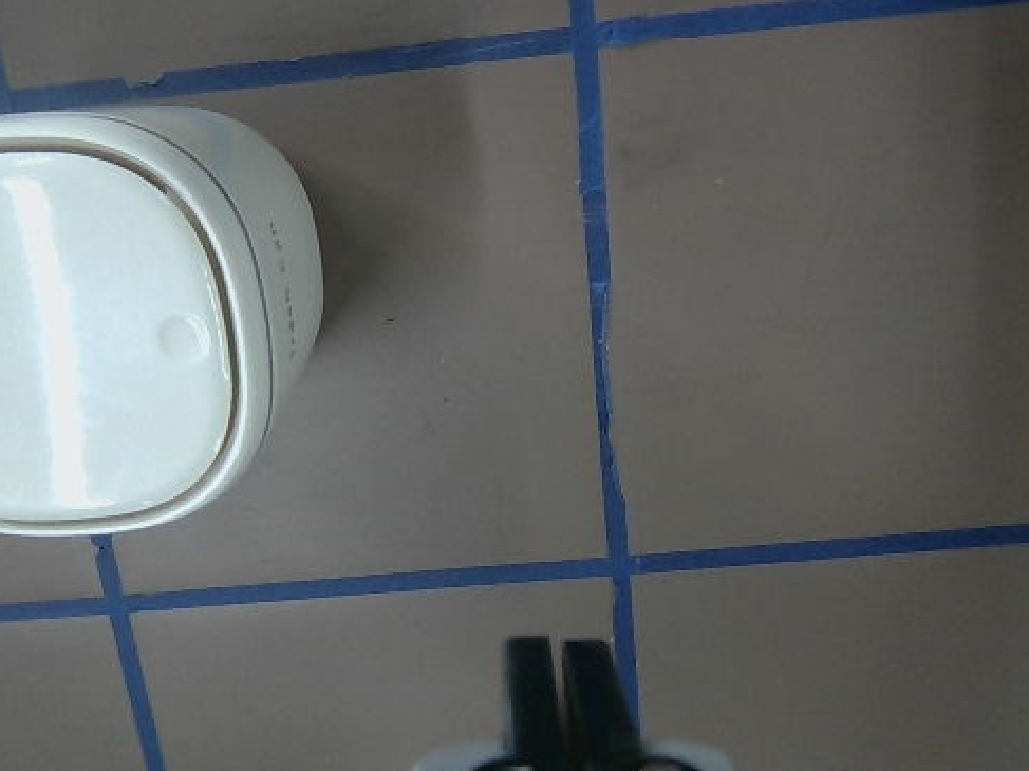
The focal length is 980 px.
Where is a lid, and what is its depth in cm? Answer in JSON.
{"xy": [34, 292], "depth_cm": 28.2}
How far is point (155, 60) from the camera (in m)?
0.394
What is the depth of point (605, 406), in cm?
43.2
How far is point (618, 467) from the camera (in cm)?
44.0
